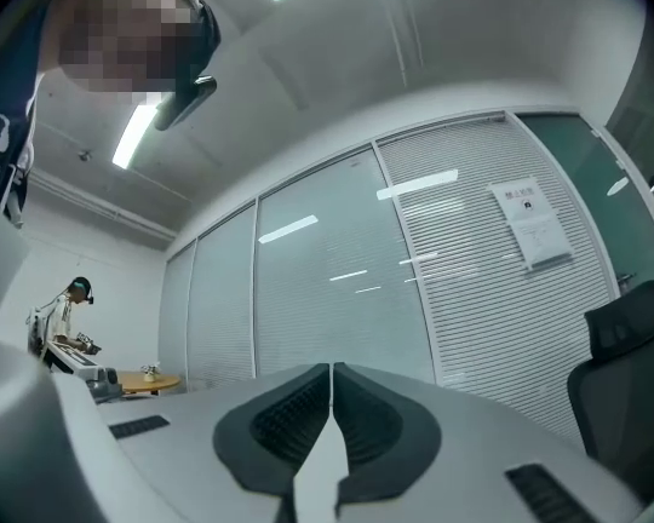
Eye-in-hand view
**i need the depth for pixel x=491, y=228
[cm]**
Relative to the camera, pixel x=491, y=228 sits at a depth of 71.3 cm.

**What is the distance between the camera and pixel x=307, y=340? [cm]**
The camera sees pixel x=307, y=340 at a depth of 97.9 cm.

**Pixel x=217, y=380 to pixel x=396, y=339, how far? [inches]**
distance from pixel x=217, y=380 to pixel x=396, y=339 is roughly 56.5 in

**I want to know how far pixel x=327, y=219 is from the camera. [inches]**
Along the camera's viewing axis, pixel x=327, y=219 is 46.5 in out.

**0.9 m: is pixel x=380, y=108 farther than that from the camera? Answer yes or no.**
Yes.

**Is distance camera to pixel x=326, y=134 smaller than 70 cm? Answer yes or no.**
No.

